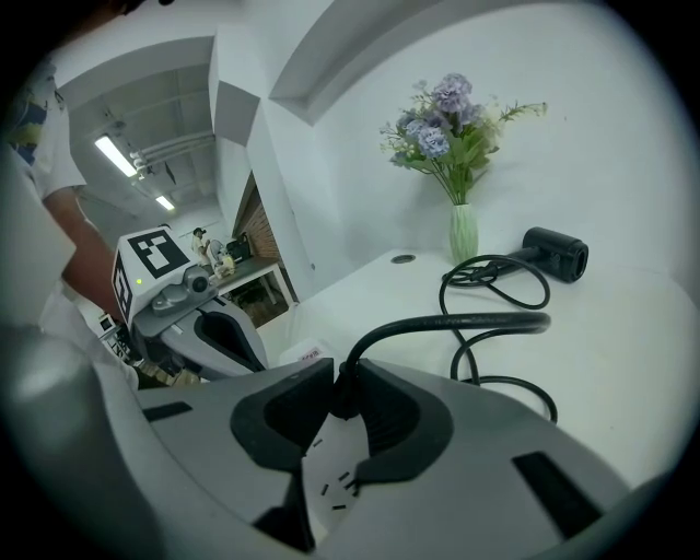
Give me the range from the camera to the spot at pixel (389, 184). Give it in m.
approx. 0.462 m
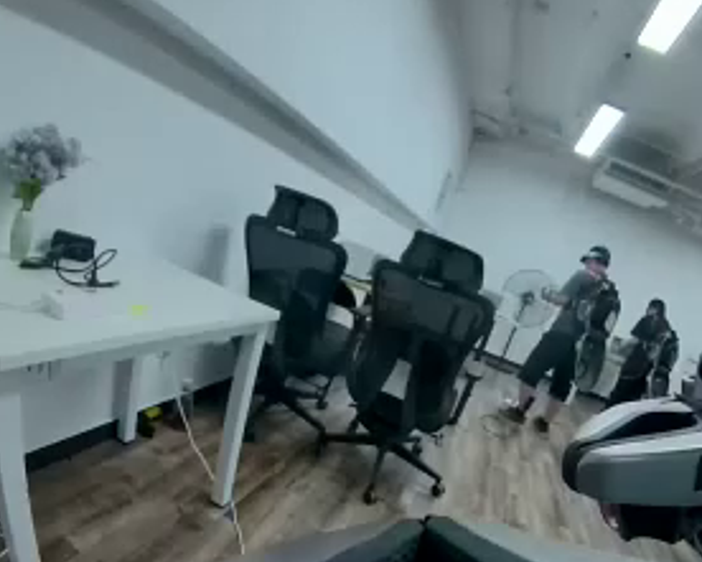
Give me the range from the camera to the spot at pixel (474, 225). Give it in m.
approx. 5.399 m
